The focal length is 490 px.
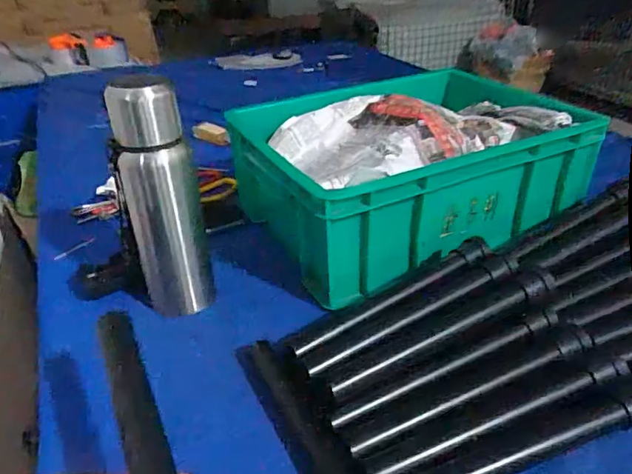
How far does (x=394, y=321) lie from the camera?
45.3 centimetres

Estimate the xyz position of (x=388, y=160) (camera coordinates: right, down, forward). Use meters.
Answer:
(0.081, -0.085, 0.550)

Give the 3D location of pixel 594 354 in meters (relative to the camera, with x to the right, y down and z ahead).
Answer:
(0.248, 0.105, 0.439)

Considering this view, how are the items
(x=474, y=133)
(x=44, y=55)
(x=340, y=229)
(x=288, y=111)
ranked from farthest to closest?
(x=44, y=55) > (x=288, y=111) > (x=474, y=133) > (x=340, y=229)

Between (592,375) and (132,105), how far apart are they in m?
0.458

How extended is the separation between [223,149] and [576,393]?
0.716m

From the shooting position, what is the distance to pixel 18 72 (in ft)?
5.328

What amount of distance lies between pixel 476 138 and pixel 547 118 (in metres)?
0.083

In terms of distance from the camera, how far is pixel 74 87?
1.278 m

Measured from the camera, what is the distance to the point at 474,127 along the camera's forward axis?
2.021 feet

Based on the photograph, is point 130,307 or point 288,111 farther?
point 288,111

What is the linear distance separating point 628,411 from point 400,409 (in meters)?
0.176

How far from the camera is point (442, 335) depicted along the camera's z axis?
0.438 m

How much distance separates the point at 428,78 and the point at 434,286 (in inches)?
16.99

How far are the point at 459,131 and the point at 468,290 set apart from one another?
21.8cm

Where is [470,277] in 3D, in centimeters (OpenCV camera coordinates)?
(15.4, 4.0, 49.1)

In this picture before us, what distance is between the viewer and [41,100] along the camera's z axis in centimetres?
124.7

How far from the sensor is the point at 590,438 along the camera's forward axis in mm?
375

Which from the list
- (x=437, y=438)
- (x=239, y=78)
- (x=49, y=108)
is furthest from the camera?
(x=239, y=78)

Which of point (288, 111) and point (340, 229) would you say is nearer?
point (340, 229)

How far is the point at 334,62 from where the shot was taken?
1.489 m

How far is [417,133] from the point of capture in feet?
1.918

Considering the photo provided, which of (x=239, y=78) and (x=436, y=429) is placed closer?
(x=436, y=429)
